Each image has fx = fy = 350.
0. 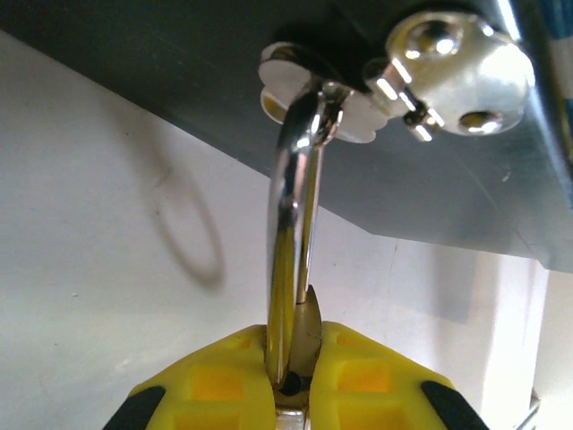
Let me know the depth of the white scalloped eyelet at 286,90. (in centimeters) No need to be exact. 6cm
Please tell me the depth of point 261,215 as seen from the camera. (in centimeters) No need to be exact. 12cm
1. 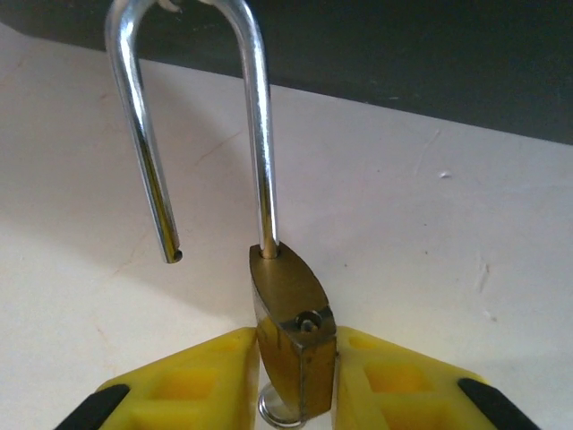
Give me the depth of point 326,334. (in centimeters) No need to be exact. 7cm
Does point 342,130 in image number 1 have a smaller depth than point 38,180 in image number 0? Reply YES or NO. NO
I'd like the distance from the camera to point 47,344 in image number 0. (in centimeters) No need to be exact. 8cm
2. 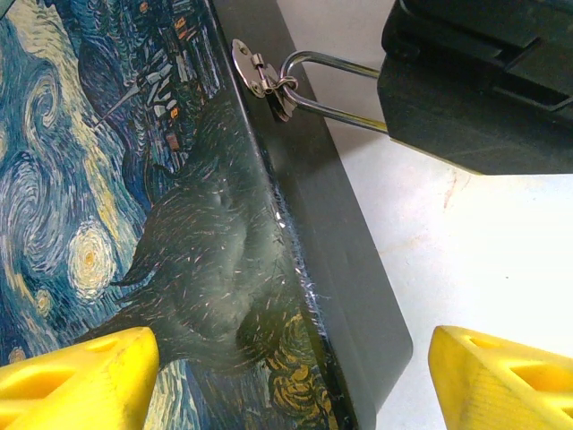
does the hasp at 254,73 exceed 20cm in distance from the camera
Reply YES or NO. NO
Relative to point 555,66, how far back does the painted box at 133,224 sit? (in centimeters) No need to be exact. 9cm
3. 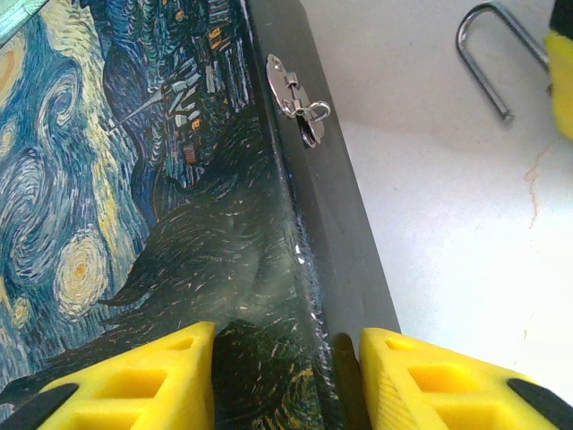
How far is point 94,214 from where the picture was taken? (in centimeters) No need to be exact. 14cm
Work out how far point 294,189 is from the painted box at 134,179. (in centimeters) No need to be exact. 7cm
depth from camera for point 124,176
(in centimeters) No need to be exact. 13cm
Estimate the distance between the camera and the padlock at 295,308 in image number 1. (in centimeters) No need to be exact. 7cm
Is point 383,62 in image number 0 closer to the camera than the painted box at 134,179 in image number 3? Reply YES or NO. YES
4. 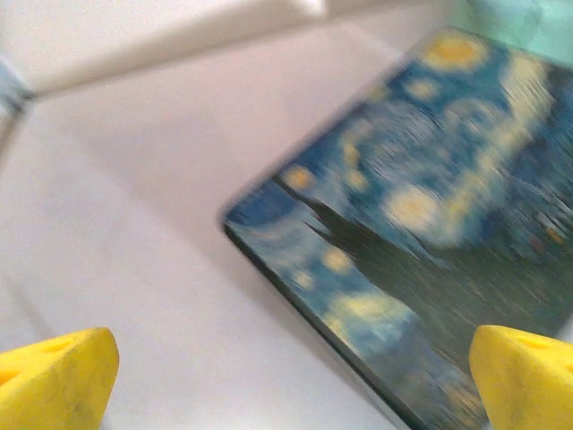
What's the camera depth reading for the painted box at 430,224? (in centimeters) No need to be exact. 19cm
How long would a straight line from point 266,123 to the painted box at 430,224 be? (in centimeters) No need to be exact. 25cm
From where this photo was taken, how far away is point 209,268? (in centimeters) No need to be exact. 31cm
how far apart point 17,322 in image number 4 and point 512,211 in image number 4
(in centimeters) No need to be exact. 41cm
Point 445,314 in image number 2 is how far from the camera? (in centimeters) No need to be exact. 16cm
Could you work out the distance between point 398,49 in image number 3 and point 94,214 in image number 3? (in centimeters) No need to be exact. 16cm
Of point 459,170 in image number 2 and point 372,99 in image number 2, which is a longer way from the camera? point 372,99 in image number 2
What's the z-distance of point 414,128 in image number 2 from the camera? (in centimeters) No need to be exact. 10cm
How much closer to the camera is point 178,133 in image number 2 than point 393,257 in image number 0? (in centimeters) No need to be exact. 5cm
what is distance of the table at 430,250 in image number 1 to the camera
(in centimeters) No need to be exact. 9cm
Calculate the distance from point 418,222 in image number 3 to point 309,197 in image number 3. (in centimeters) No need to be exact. 8cm
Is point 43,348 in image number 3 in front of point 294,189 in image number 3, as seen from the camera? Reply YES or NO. NO
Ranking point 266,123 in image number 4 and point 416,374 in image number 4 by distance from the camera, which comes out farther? point 266,123 in image number 4
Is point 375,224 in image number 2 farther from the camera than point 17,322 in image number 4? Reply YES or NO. NO
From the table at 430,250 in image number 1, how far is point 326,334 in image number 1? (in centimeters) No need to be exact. 4cm
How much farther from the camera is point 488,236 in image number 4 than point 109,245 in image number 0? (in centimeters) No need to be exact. 9cm
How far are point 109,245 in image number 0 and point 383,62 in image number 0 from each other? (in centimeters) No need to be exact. 8cm
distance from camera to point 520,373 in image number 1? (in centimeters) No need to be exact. 8cm
